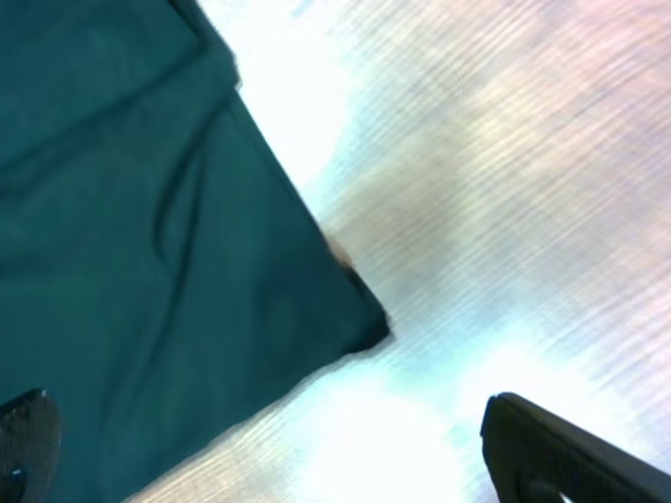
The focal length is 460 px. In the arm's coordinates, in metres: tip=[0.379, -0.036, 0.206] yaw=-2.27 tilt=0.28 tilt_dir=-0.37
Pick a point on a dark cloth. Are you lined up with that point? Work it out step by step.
Dark cloth: pixel (76, 246)
Spot straight below the gripper: (301, 248)
Offset right in the picture ≈ -0.161 m
Offset up in the picture ≈ -0.002 m
Picture right, in the arm's axes = (cos(yaw), sin(yaw)) = (cos(-2.27), sin(-2.27)) = (-0.644, -0.765)
Picture up, in the arm's axes = (-sin(yaw), cos(yaw)) = (0.765, -0.644)
Move = offset right * picture right + offset up * picture up = -0.161 * (-0.644, -0.765) + (-0.002) * (0.765, -0.644) = (0.102, 0.124) m
New position = tip + move = (0.379, -0.036) + (0.102, 0.124) = (0.481, 0.088) m
Distance to move = sqrt(0.102^2 + 0.124^2) = 0.161 m
Lined up (within 0.02 m)? 0.161 >= 0.02, so no
